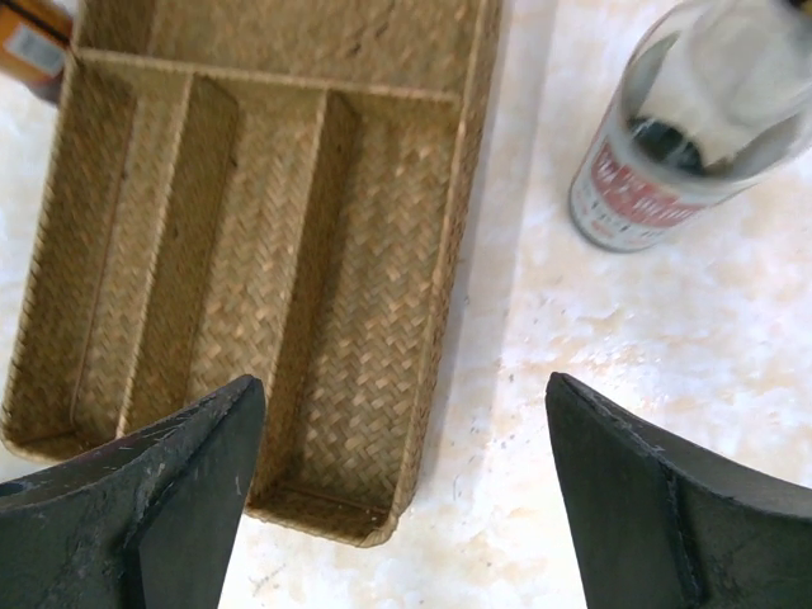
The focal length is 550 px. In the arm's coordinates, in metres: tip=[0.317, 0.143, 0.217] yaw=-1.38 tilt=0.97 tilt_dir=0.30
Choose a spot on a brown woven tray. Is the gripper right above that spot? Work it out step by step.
Brown woven tray: at (270, 126)
Spot straight below the gripper: (460, 368)
Offset right in the picture ~ -0.129 m
Offset up in the picture ~ 0.165 m
Picture right, in the arm's axes = (cos(yaw), sin(yaw)) = (cos(-1.38), sin(-1.38)) = (0.190, -0.982)
Picture up, in the arm's axes = (-sin(yaw), cos(yaw)) = (0.982, 0.190)
Move = offset right * picture right + offset up * picture up = -0.129 * (0.190, -0.982) + 0.165 * (0.982, 0.190) = (0.138, 0.158) m
Goal = tip + move = (0.317, 0.143) + (0.138, 0.158) = (0.455, 0.301) m
Length of the move = sqrt(0.138**2 + 0.158**2) = 0.210 m
Lined up (within 0.02 m)? 0.210 >= 0.02, so no
